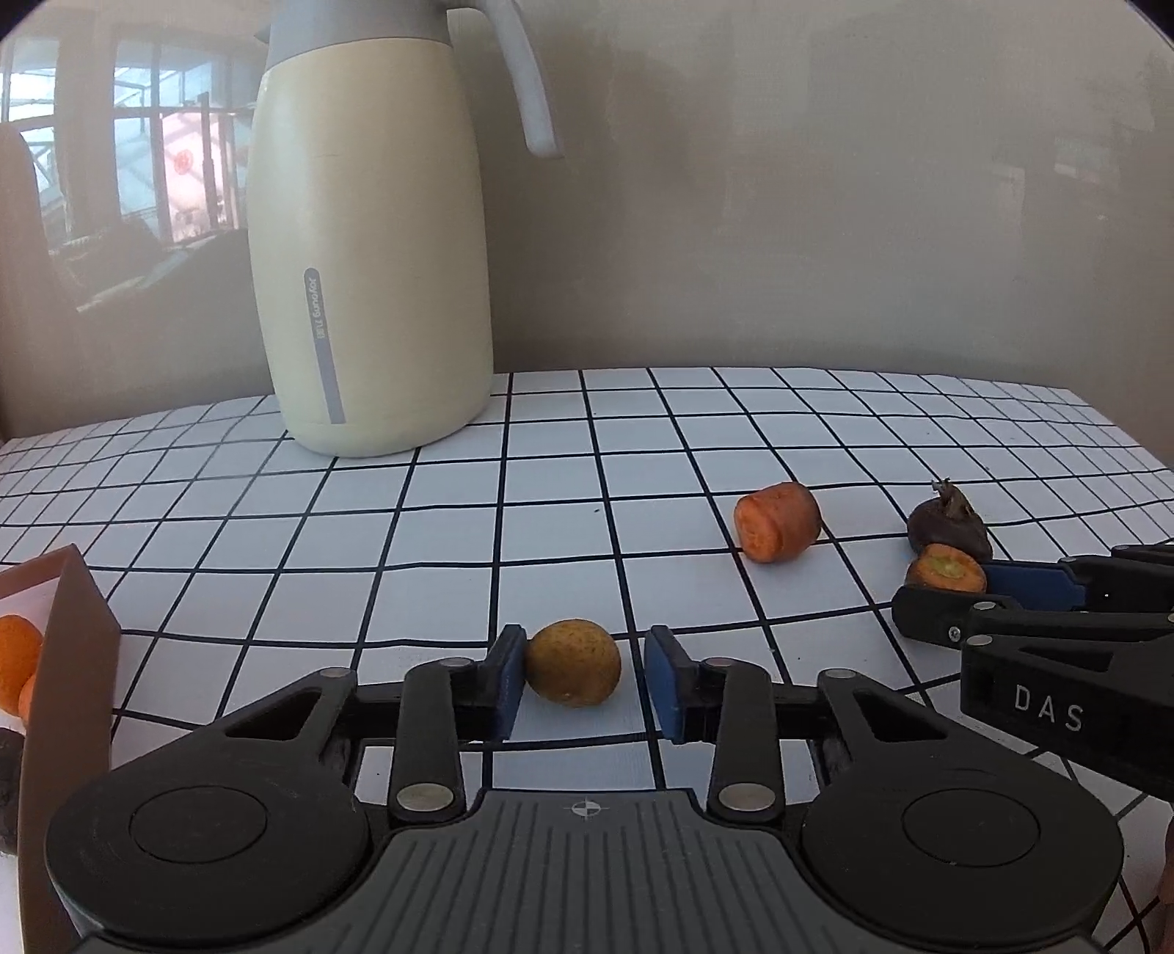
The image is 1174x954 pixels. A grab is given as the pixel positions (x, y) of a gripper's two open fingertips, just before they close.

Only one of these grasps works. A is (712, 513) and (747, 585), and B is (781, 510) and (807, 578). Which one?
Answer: B

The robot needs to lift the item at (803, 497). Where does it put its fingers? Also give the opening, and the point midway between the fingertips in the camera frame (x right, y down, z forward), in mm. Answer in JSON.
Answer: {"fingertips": [[701, 512], [849, 559]], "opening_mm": 64, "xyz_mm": [76, 11, 213]}

